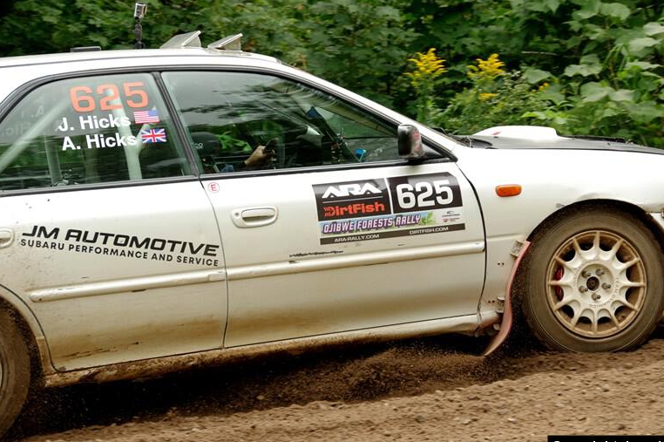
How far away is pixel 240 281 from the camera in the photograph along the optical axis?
8821 millimetres

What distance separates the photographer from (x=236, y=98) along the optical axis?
930 cm

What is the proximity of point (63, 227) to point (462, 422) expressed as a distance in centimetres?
197

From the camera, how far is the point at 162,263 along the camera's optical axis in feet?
28.2

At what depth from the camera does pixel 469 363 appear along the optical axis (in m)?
9.85

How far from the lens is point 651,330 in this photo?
995 centimetres

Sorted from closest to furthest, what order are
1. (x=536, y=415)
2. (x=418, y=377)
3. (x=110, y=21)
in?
1. (x=536, y=415)
2. (x=418, y=377)
3. (x=110, y=21)

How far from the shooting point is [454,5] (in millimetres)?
18489

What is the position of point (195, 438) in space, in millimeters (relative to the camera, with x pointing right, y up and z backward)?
(-585, -931, -8022)

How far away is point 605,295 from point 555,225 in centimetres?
48

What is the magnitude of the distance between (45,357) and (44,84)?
1.27 meters

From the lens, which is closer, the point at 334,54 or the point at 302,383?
the point at 302,383

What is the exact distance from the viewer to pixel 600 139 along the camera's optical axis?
10.7m

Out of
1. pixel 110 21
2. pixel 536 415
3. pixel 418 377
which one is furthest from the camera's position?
pixel 110 21

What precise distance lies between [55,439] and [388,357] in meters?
2.07

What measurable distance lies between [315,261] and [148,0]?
8.30 m

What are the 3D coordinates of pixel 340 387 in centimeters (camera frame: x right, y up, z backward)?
(4, -85, -954)

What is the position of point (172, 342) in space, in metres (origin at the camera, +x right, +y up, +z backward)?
(-0.76, -0.57, -8.83)

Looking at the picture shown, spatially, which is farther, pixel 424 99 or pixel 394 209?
pixel 424 99

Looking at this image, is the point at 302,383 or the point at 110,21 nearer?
the point at 302,383

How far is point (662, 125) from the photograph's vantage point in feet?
48.5

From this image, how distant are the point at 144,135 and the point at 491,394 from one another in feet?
6.70

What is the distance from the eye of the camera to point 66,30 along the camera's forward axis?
16358 mm
